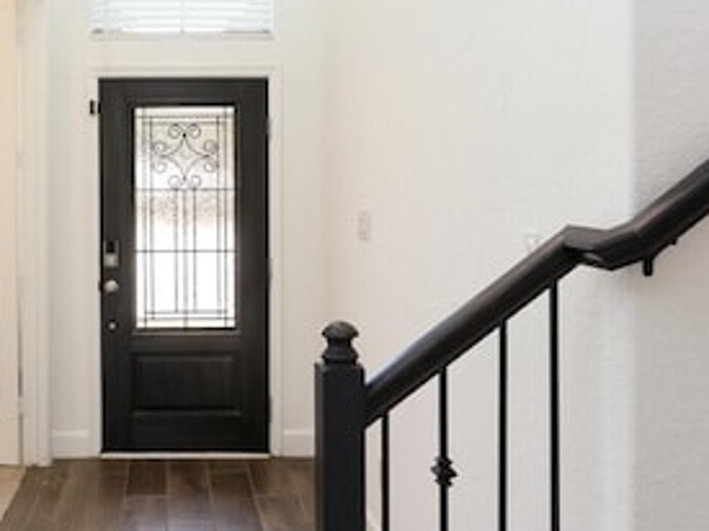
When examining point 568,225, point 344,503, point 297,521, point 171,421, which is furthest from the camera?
point 171,421

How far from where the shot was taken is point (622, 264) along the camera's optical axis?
139cm

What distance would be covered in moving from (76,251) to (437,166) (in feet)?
7.57

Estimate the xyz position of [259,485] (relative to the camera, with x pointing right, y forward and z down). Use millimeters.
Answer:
(-488, 3861, 1072)

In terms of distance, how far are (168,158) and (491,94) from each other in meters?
2.45

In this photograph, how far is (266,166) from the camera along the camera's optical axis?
165 inches

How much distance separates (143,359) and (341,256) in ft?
4.11

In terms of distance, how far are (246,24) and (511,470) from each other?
9.67 ft

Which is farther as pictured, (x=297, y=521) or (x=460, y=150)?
(x=297, y=521)

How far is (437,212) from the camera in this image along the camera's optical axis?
2418mm

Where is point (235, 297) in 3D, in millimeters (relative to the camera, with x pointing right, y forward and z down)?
(-662, 4226, 174)

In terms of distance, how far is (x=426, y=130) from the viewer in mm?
2509

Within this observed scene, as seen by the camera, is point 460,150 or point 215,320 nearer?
point 460,150

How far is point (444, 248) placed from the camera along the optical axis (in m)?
2.36

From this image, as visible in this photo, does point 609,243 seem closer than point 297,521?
Yes

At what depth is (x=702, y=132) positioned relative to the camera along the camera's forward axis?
1.49 meters

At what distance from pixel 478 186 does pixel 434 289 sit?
43 centimetres

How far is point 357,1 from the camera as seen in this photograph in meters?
3.34

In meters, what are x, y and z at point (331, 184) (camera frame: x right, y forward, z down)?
(-0.14, 3.99, -0.42)

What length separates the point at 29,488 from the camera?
3.58 metres

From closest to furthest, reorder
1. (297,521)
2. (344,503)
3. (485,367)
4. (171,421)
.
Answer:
(344,503)
(485,367)
(297,521)
(171,421)

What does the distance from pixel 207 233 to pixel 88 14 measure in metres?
1.35

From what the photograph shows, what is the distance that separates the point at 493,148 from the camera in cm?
202
